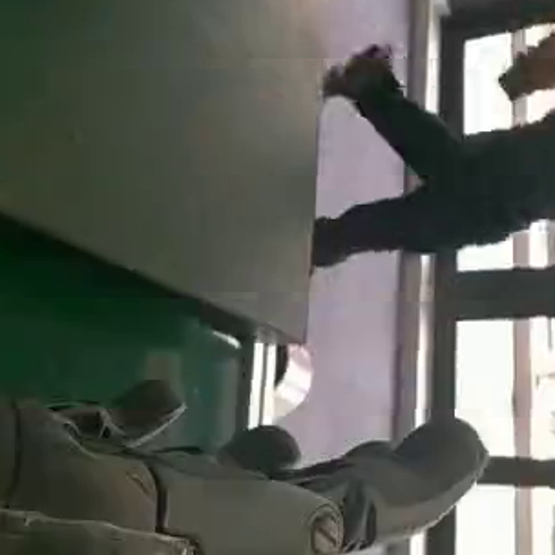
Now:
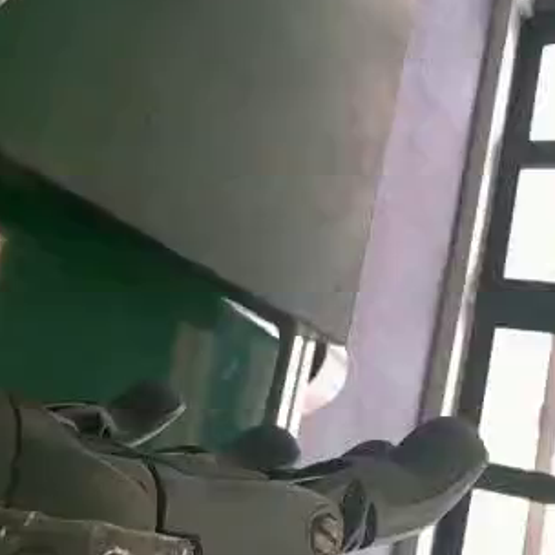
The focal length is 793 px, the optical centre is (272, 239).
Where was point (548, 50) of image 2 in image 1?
[470, 45]
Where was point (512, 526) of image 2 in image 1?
[501, 517]
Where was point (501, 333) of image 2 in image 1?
[463, 326]
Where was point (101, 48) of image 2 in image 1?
[18, 70]
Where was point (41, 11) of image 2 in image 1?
out of view
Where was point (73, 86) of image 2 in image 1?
out of view
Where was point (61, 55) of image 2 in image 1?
out of view
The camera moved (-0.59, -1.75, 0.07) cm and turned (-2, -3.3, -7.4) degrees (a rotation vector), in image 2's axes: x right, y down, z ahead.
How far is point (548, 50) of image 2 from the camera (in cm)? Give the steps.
In image 1: (470, 45)
Lens distortion: small
With the camera's turn undone = (470, 45) rotated by (2, 3.3, 7.4) degrees = (547, 43)
Parallax in y = 43 − 50 = -7 px, too small to triangulate
Depth by eye ≈ 287.3 cm
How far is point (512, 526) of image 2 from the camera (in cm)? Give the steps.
In image 1: (501, 517)
Lens distortion: small
With the camera's turn undone = (501, 517) rotated by (2, 3.3, 7.4) degrees = (512, 521)
Parallax in y = 521 − 526 = -5 px, too small to triangulate
Depth by eye ≈ 234.9 cm
